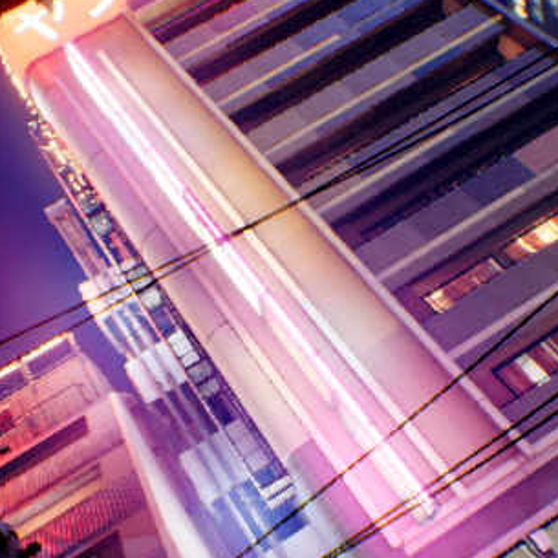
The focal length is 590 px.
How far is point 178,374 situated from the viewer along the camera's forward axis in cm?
2222

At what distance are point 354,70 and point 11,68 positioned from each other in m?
14.8

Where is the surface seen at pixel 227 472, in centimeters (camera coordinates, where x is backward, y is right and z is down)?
(-1932, -179, 673)

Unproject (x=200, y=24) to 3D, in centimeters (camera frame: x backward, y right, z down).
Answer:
(-2720, -348, -1050)

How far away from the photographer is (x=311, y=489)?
14610 millimetres

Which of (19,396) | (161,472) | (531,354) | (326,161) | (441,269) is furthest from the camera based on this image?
(19,396)

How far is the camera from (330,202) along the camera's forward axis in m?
19.4

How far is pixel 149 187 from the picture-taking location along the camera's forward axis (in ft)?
68.7

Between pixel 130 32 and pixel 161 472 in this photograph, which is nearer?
pixel 161 472

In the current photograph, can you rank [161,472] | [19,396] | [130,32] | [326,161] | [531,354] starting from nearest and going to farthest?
[531,354] < [161,472] < [326,161] < [19,396] < [130,32]

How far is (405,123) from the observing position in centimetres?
2102

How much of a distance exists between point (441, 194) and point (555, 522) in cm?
1213

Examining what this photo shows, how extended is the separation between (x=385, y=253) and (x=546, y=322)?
5097mm

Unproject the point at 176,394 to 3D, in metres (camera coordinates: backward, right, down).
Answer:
(-23.62, -4.29, 4.84)

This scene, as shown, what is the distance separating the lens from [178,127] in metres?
22.5

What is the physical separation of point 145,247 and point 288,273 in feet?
16.7

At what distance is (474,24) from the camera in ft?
76.4

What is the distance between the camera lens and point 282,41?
26.3m

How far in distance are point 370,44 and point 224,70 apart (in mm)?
5823

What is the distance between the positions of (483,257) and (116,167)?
1277 cm

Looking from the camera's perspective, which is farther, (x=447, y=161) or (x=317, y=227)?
(x=447, y=161)

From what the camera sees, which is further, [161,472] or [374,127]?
[374,127]

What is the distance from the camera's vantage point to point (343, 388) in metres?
14.3
